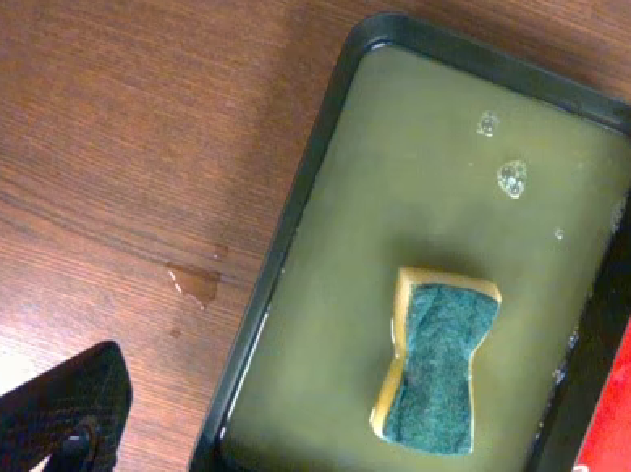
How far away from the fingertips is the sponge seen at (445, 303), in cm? 18.6
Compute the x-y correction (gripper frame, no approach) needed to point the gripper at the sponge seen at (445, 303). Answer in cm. right: 2.9 and down: 10.7
